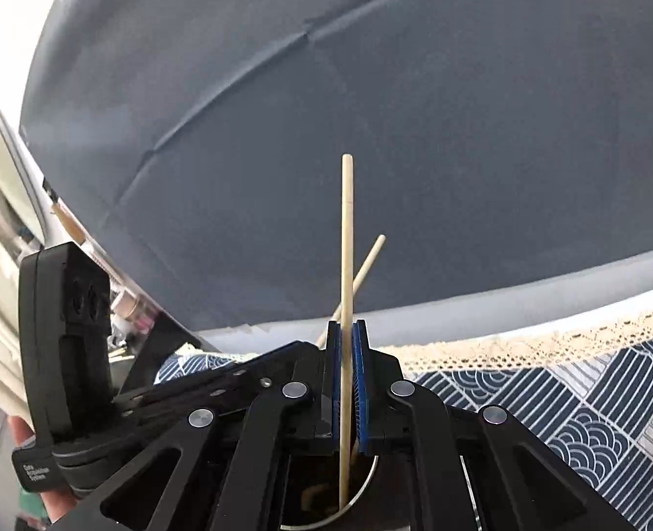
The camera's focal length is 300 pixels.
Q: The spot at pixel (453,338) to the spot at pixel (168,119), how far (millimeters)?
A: Somewhere around 383 millimeters.
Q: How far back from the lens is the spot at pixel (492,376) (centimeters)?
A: Maybe 24.9 centimeters.
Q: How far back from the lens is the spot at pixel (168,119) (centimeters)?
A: The spot at pixel (168,119) sits about 24.3 centimeters away.
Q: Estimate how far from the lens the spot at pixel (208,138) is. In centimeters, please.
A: Looks like 25.0 centimeters.
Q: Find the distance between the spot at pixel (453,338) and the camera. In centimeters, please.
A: Somewhere near 31.2 centimeters.
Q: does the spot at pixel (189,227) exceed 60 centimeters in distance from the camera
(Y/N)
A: N.
